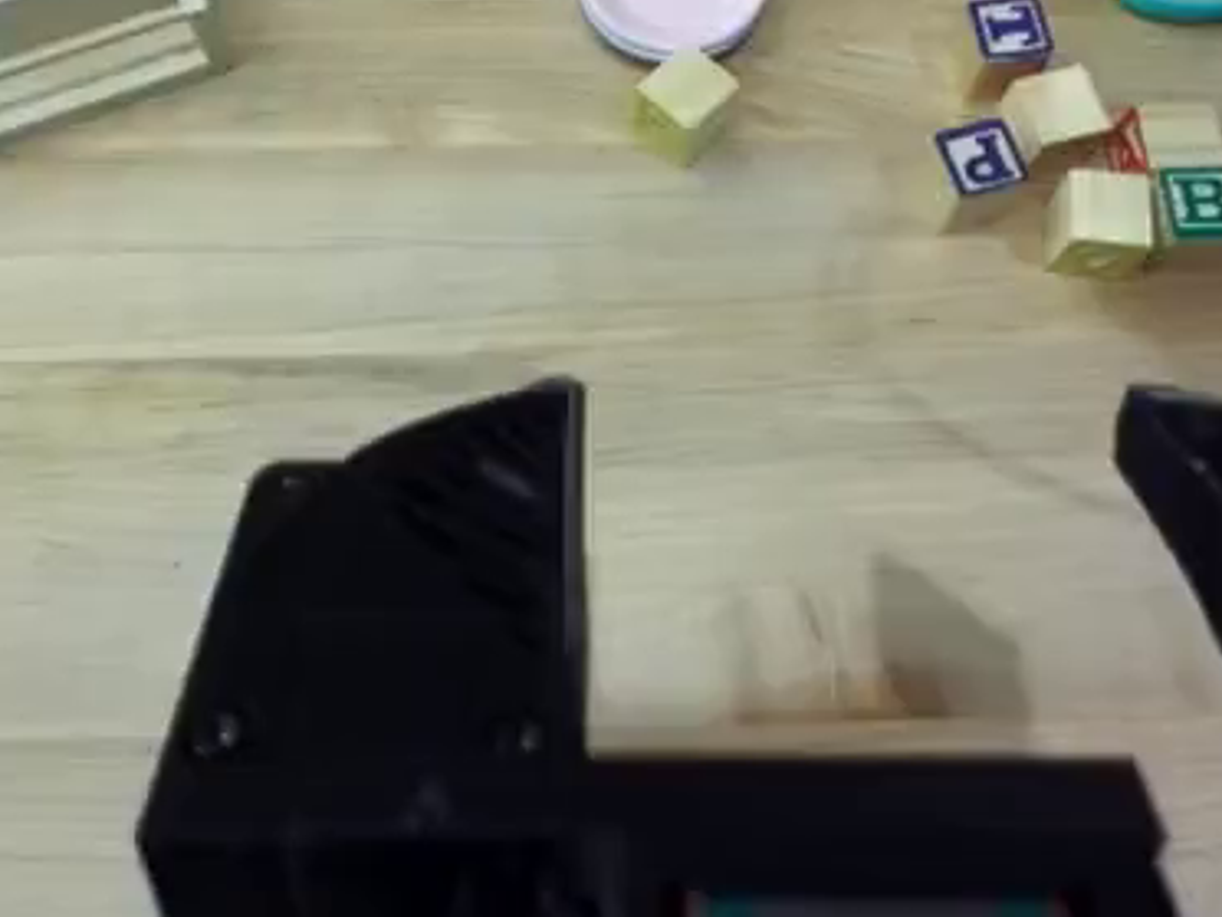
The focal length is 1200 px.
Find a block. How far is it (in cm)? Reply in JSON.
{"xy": [684, 93], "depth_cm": 47.2}
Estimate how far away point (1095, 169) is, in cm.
47.2
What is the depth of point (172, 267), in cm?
48.2
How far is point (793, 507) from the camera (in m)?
0.439
